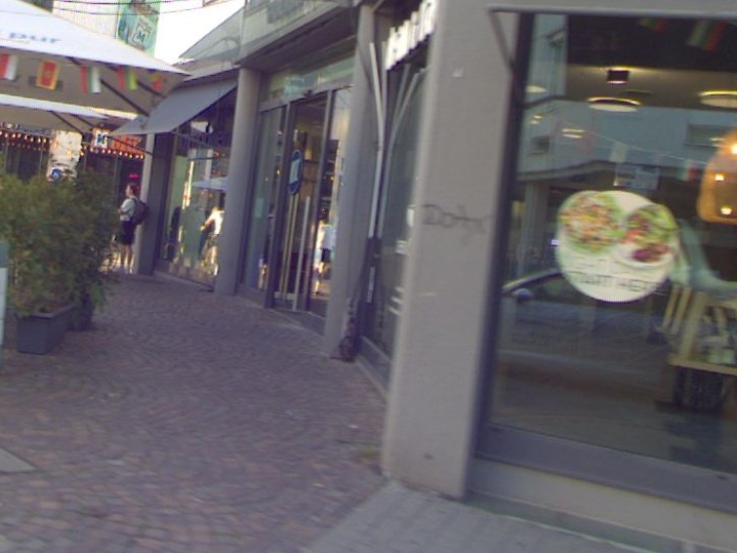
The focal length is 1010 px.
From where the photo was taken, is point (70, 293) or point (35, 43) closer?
point (35, 43)

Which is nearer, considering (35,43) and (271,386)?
(35,43)

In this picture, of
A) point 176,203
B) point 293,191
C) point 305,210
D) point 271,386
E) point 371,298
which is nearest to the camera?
point 271,386

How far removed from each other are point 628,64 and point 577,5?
2461 mm

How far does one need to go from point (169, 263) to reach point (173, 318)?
777 cm

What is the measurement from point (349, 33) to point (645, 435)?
18.2ft

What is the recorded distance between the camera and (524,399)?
11607 millimetres

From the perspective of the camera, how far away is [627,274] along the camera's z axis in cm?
654

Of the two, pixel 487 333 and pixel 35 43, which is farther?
pixel 35 43

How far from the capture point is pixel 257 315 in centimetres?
1394

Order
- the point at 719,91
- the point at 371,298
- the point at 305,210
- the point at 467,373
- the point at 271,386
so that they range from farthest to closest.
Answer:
the point at 305,210 → the point at 371,298 → the point at 271,386 → the point at 719,91 → the point at 467,373

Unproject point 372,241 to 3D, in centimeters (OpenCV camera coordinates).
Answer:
(0, -36, 1097)

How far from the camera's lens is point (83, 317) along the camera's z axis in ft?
33.4

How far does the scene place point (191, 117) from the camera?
16809mm

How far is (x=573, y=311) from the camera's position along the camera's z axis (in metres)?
12.9

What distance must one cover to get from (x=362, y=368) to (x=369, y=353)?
0.58ft

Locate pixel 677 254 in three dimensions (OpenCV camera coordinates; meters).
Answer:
(1.77, -0.13, 6.46)

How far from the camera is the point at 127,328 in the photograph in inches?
431

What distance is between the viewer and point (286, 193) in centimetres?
1488

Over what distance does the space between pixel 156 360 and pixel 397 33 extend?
392cm

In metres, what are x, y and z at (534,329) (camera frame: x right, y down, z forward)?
(1.92, 0.60, 12.92)

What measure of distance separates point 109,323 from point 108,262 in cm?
120

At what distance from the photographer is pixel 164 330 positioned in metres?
11.1
